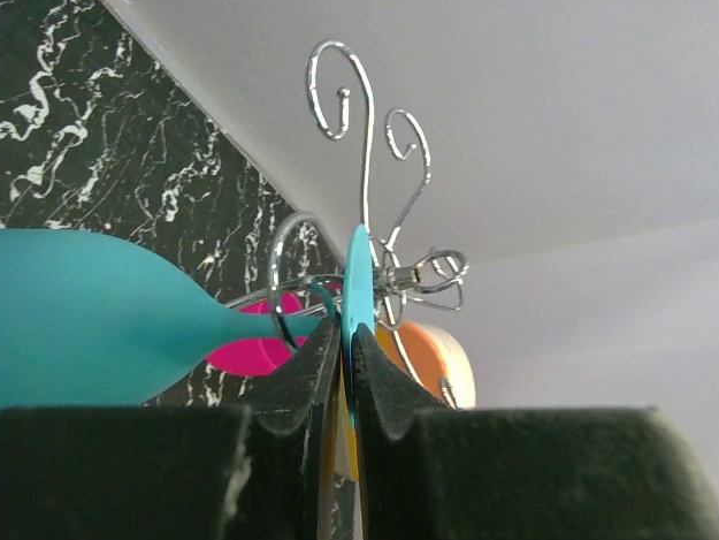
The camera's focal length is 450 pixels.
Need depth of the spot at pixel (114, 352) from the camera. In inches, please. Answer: 6.8 in
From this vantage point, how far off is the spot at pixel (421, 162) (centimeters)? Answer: 77.8 cm
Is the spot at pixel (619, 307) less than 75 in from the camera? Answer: Yes
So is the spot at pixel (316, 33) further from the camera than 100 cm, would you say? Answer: No
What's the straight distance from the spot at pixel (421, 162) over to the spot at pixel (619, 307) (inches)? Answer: 17.3 in
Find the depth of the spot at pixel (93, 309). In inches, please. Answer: 6.8 in
